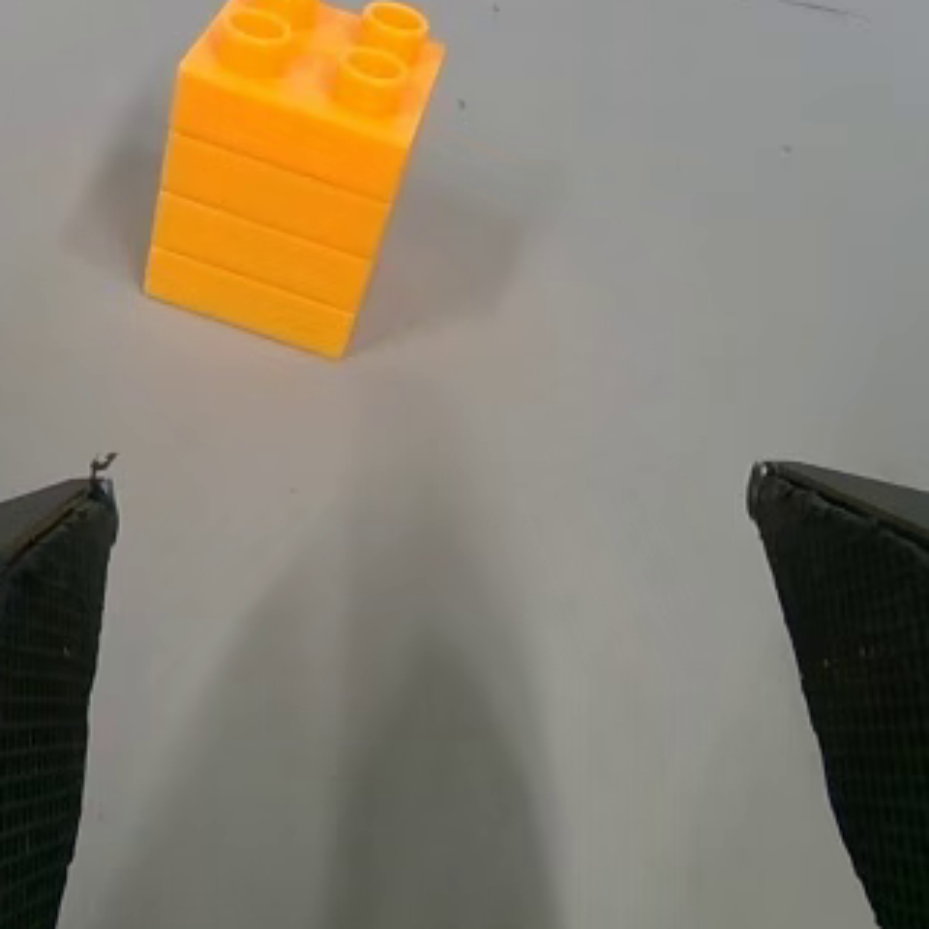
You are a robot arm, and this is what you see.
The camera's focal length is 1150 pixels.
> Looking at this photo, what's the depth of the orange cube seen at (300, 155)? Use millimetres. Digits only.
153
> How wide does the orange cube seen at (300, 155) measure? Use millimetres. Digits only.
33
